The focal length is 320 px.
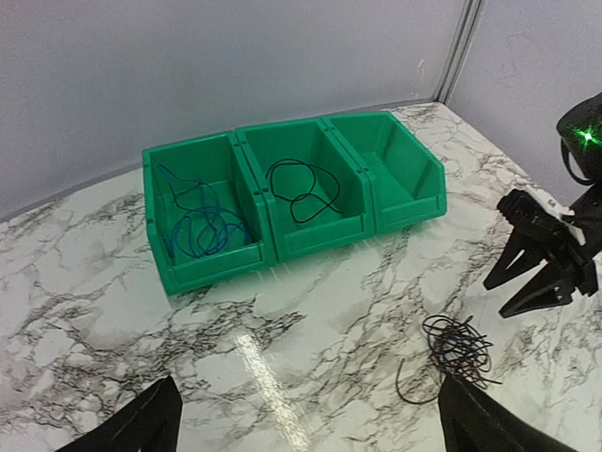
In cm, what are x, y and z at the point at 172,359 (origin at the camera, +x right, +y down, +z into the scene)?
(-12.8, 13.2, 28.5)

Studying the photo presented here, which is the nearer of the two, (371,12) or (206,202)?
(206,202)

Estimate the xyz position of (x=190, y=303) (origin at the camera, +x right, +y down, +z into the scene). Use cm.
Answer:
(-11.9, 8.3, 32.7)

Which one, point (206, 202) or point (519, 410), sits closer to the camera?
point (519, 410)

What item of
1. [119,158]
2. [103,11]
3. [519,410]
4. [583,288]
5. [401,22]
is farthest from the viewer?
[401,22]

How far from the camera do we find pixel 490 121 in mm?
644

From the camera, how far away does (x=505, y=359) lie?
30.5 cm

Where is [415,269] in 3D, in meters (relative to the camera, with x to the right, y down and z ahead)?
(0.141, 0.053, 0.380)

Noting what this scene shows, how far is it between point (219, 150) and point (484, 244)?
1.293ft

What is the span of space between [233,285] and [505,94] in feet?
2.250

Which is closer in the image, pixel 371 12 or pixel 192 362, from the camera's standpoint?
pixel 192 362

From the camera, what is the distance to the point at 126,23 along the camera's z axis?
0.321 meters

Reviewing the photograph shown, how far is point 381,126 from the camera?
47.8 centimetres

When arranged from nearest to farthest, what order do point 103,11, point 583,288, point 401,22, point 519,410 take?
point 583,288 < point 519,410 < point 103,11 < point 401,22

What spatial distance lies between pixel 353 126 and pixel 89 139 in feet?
1.320

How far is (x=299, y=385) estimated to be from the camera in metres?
0.283

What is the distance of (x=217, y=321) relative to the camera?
0.318 m

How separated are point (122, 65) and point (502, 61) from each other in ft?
2.395

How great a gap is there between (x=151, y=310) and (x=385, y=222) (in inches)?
11.22

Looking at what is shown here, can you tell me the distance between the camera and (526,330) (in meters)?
0.329

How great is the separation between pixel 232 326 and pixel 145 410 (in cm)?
25.2

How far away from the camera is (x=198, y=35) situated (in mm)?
387

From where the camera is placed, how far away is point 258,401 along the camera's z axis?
0.882ft
